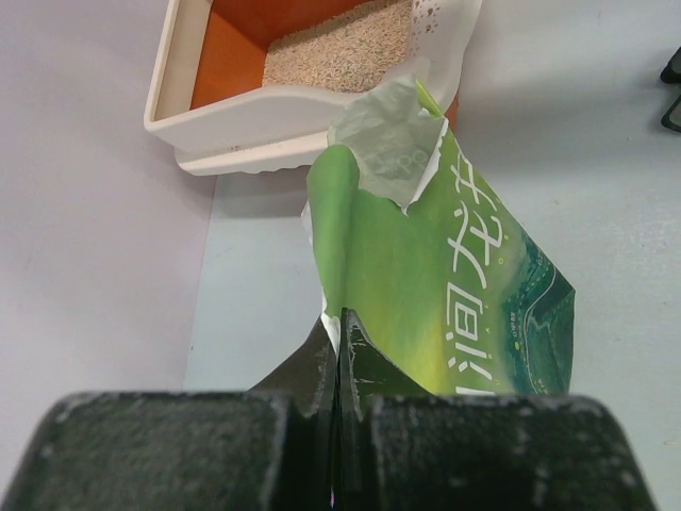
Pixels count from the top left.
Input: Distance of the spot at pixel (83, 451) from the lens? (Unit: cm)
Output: 3.2
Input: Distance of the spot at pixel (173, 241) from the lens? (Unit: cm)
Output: 59.8
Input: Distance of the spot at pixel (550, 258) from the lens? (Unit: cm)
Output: 36.7
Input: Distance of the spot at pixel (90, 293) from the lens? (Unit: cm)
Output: 50.5
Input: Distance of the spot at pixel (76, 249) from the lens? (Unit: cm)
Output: 49.1
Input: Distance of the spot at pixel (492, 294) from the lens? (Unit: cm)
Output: 22.0
